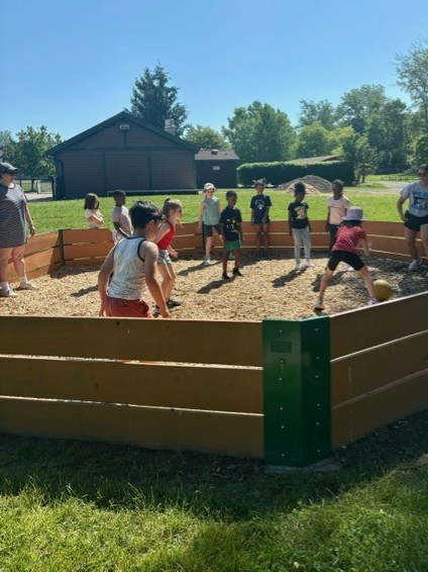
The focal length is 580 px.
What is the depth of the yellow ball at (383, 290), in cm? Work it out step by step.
Opposite edges: (382, 279), (382, 301)
Actual span ≈ 32.3 cm
Apparent span = 301 − 279 = 22 px
Depth = focal length × actual span ÷ apparent span = 580 × 32.3 ÷ 22 = 851.5 cm
